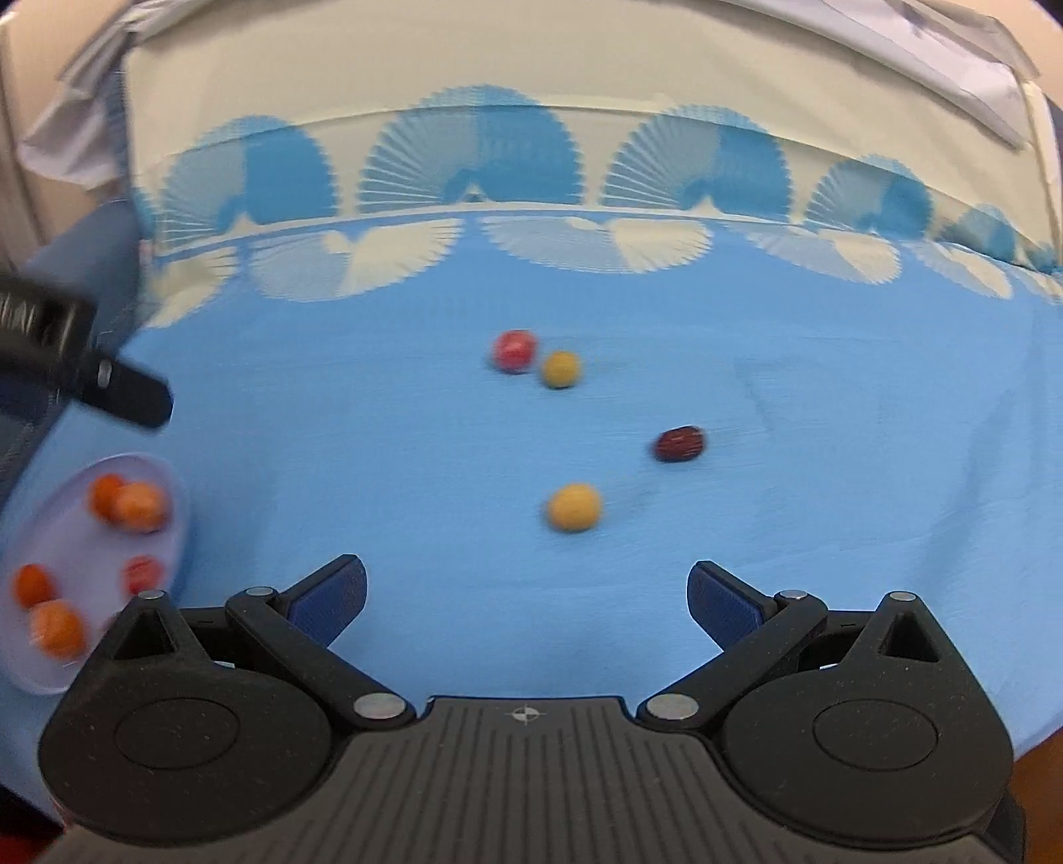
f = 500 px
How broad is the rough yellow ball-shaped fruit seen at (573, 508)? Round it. Probably around 3 centimetres.
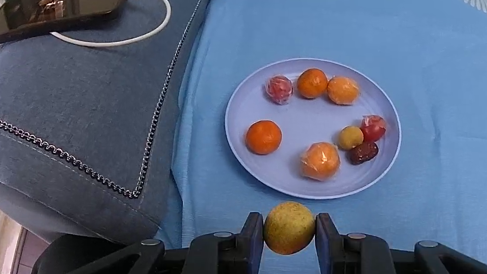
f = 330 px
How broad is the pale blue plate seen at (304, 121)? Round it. Probably around 20 centimetres.
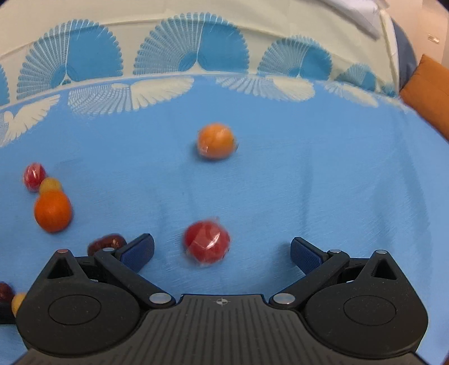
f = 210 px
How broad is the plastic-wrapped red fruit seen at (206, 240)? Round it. Probably around 3 centimetres.
